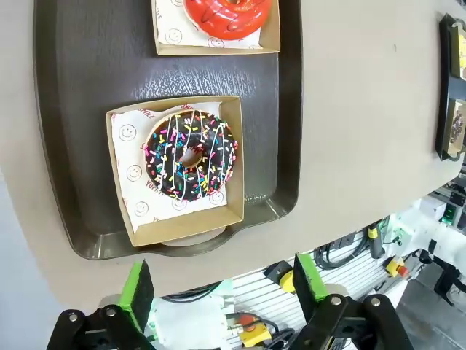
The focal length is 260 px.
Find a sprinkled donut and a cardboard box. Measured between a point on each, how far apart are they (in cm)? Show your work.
Sprinkled donut: at (190, 147), depth ≈ 25.7 cm
Cardboard box: at (201, 222), depth ≈ 30.2 cm
Gap in the image plane ≈ 8.1 cm
Depth gap = 30.2 − 25.7 = 4.5 cm
Total distance = √(gap in the image plane² + depth gap²) = √(8.1² + 4.5²) = 9.3 cm
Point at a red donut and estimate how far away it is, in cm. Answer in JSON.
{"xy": [227, 21], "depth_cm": 22.1}
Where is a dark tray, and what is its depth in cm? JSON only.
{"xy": [97, 63], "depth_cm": 22.2}
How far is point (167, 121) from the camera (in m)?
0.235
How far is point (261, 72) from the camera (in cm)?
29.3
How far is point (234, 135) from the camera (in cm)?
27.3
